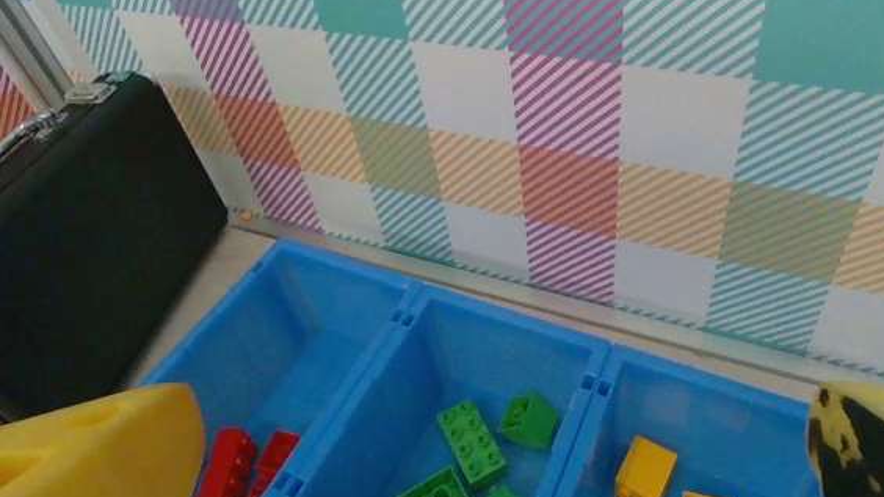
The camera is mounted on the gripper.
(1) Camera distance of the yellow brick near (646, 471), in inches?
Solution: 17.3 inches or so.
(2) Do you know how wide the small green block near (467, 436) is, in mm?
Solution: I'd say 30 millimeters.
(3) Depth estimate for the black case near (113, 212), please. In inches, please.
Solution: Around 21.7 inches.
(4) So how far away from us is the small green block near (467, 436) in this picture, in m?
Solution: I'd estimate 0.485 meters.
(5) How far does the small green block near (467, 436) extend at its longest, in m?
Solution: I'd guess 0.065 meters.
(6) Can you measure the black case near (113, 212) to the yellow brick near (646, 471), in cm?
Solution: It comes to 50.0 centimeters.
